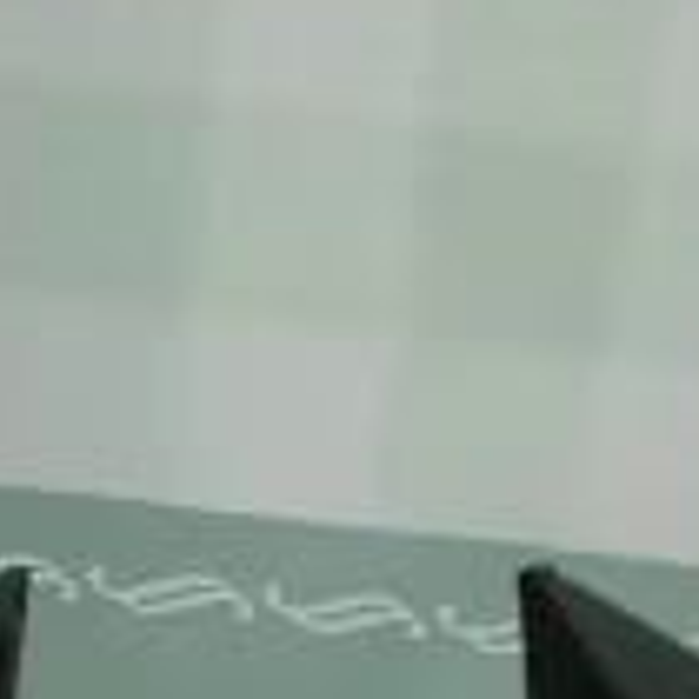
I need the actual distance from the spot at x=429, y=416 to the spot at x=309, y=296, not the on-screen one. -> Around 3.5 centimeters, point to point.
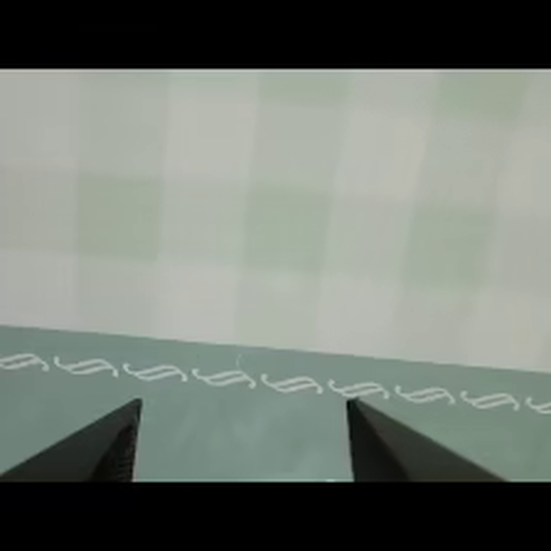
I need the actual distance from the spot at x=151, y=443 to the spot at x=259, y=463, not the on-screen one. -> Around 6.1 centimeters, point to point.
